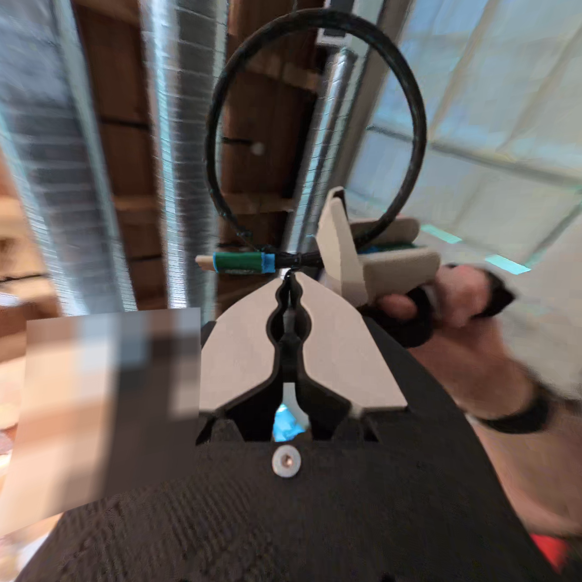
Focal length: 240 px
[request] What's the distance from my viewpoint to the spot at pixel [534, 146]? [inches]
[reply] around 76.6 in
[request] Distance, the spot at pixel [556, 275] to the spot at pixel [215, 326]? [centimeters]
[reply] around 291.8 cm
